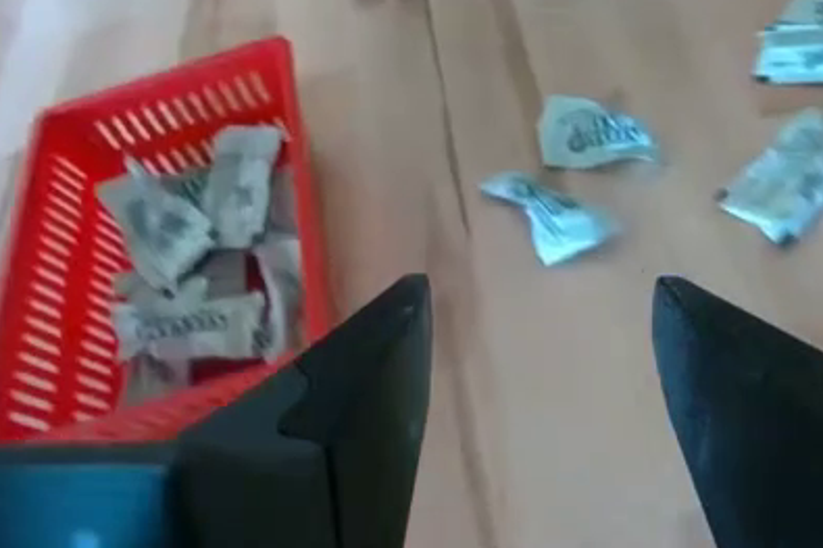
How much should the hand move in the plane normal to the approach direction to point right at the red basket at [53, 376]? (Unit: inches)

left by 6.3, down by 3.4

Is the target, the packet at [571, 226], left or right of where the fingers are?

right

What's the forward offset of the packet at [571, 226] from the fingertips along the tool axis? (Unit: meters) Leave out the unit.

0.140

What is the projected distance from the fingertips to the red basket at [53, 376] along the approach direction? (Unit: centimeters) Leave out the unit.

10.0

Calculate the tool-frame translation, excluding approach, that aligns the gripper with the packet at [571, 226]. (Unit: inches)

right by 0.9, down by 1.8

